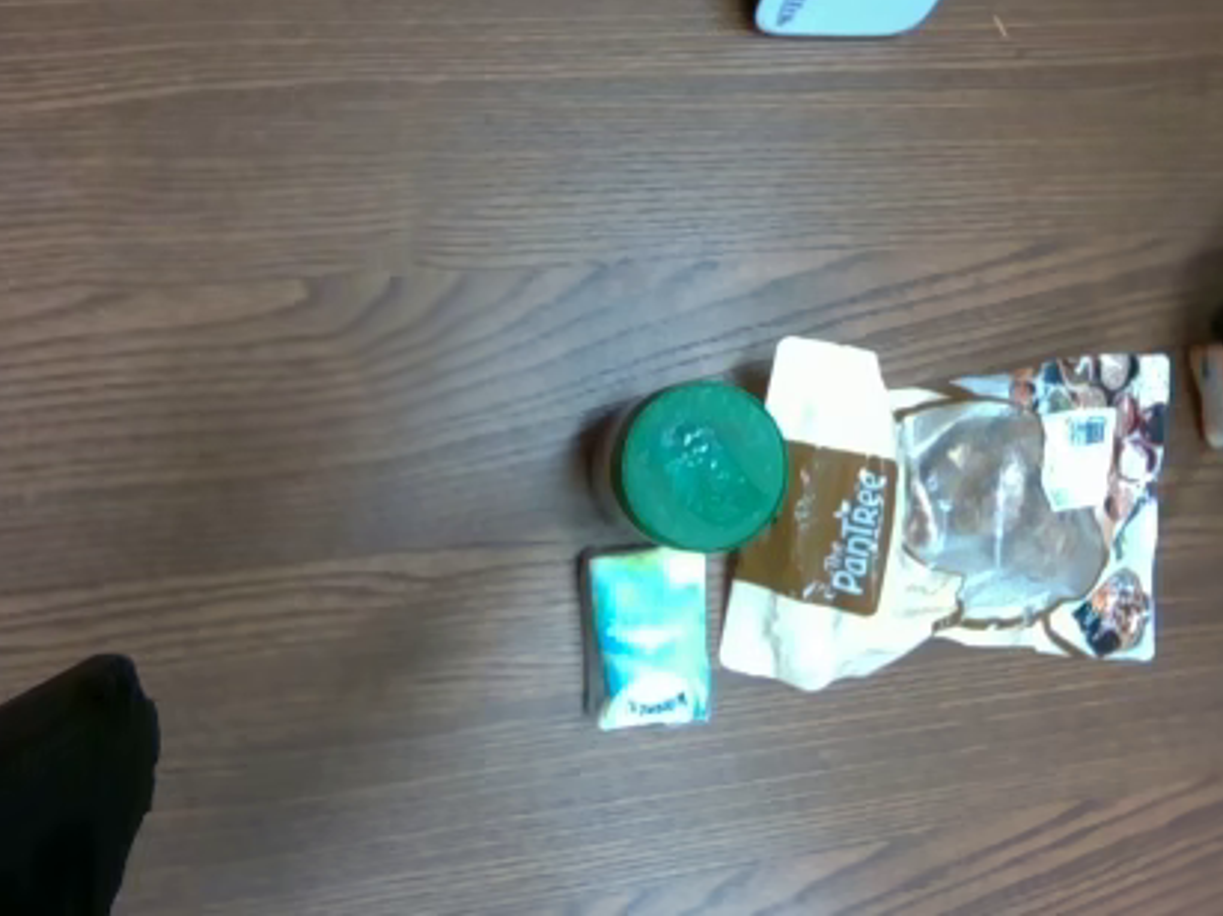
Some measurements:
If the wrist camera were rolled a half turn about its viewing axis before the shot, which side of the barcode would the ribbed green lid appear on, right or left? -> right
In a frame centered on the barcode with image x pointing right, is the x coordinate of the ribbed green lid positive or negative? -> negative
